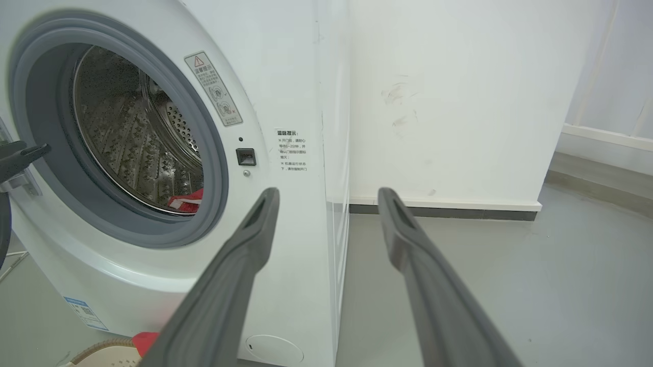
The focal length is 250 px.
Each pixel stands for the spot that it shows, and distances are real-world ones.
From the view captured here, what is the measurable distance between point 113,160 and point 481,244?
1050mm

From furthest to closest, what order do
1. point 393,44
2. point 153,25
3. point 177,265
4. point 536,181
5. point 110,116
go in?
point 536,181
point 393,44
point 110,116
point 177,265
point 153,25

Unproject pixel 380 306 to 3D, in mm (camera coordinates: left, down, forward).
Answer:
(-144, 328, 653)

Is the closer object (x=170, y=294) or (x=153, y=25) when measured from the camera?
(x=153, y=25)

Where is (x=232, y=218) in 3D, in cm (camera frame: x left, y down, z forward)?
(13.4, 5.5, 36.4)

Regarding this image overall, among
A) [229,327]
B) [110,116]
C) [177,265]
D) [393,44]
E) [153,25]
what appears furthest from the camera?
[393,44]

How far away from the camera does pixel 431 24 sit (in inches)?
27.81

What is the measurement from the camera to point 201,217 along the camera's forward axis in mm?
368

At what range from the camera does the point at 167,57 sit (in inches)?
10.68

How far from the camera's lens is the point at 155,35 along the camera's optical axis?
0.856 ft

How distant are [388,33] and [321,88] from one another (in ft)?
2.052

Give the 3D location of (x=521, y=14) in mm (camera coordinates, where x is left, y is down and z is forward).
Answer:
(-531, -450, 657)

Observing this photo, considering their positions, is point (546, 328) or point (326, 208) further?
point (546, 328)

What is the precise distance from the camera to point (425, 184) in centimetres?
91.6

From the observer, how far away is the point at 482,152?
833 mm

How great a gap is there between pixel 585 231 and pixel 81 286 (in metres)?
1.442

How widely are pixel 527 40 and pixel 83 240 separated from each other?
1.149 meters

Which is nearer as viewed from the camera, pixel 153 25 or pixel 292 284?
pixel 153 25

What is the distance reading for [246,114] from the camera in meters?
0.286

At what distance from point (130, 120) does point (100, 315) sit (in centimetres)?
46.6

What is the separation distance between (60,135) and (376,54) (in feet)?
2.519

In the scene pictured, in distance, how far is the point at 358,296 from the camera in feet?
2.251

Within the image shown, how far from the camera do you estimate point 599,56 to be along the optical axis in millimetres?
1014
